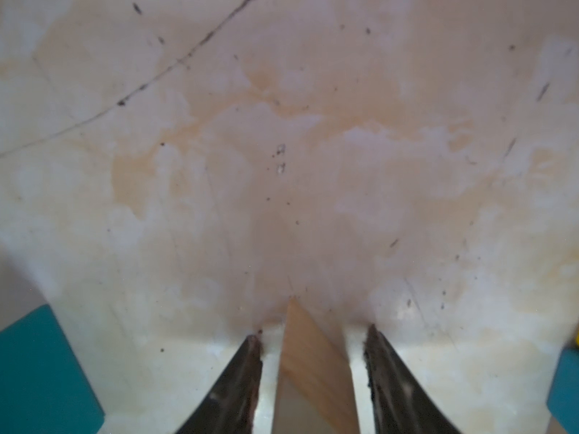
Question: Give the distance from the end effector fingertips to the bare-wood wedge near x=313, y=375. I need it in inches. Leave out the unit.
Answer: 0.5

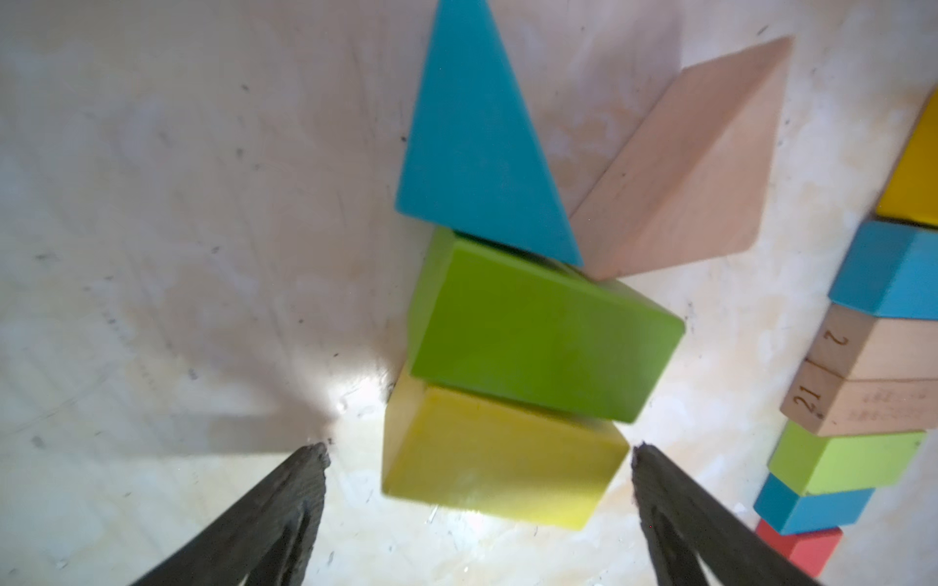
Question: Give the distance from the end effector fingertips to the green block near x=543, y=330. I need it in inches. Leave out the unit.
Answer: 2.0

